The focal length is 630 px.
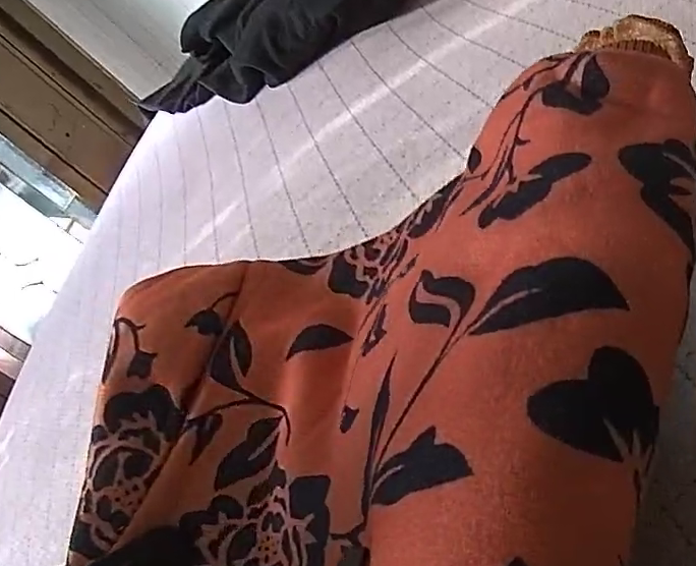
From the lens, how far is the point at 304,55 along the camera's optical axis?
526mm

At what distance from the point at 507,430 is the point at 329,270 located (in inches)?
6.09

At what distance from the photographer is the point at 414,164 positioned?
13.86 inches

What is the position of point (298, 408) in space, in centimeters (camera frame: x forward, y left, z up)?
(19.6, 1.6, -3.9)

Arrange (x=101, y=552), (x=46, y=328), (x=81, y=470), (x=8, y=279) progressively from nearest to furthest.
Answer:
1. (x=101, y=552)
2. (x=81, y=470)
3. (x=46, y=328)
4. (x=8, y=279)

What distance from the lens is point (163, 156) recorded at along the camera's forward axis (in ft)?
2.250

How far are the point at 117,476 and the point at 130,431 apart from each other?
0.65 inches

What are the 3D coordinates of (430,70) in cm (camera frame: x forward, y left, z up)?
(41.6, -5.2, 14.8)

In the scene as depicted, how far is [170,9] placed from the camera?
1.071 m

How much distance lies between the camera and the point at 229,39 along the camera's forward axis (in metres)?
0.632

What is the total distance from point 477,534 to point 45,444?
20.20 inches

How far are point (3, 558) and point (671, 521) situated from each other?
0.524 meters

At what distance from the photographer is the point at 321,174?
1.367ft

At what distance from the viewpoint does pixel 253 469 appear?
19.4 cm

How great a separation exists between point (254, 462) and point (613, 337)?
5.21 inches

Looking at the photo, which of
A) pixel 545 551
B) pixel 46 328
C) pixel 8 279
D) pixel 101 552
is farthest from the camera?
pixel 8 279

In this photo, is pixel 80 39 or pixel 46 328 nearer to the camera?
pixel 46 328

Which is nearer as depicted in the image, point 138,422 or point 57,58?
point 138,422

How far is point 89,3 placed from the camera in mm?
1069

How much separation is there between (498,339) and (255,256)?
1.014ft

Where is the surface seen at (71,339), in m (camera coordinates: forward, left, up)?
(0.584, 0.279, -0.046)

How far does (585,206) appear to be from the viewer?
115 millimetres

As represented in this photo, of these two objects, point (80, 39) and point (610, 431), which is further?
point (80, 39)
